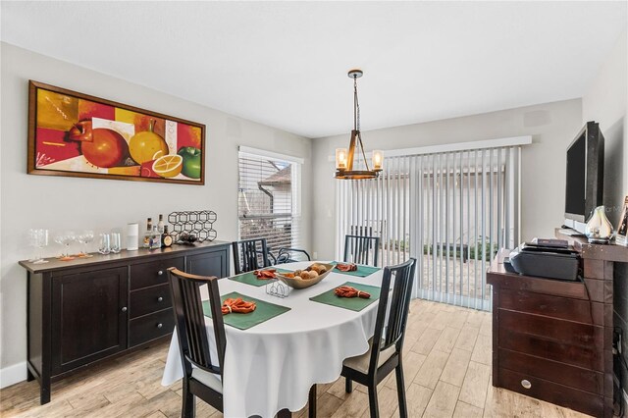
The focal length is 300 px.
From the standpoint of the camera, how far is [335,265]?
2656 millimetres

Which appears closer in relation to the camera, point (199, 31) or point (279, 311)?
point (279, 311)

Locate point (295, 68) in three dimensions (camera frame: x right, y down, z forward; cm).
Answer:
(-16, -122, 261)

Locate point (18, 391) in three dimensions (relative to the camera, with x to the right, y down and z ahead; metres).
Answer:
(-2.12, 1.31, 2.17)

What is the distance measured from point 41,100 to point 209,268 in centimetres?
194

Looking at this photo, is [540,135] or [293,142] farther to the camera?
[293,142]

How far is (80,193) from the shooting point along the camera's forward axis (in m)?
2.59

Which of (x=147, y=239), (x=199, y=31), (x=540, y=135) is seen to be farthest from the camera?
(x=540, y=135)

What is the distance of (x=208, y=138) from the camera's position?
3672 mm

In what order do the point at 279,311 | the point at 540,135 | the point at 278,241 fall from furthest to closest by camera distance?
the point at 278,241
the point at 540,135
the point at 279,311

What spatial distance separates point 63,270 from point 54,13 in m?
1.67

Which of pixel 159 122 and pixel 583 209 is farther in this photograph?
pixel 159 122

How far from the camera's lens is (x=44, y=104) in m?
2.36

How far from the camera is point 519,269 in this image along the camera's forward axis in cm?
212

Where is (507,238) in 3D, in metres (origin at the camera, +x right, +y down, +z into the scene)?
(2.33, 0.36, 3.63)

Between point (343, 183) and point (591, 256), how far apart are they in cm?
344

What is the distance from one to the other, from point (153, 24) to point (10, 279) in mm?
2111

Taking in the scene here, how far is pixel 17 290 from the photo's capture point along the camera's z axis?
7.41 ft

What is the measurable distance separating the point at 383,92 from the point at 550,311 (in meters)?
2.40

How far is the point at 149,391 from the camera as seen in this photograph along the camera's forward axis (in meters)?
2.17

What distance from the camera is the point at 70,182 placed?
253 centimetres

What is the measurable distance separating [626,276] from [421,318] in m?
1.93

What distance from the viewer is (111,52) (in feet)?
7.73
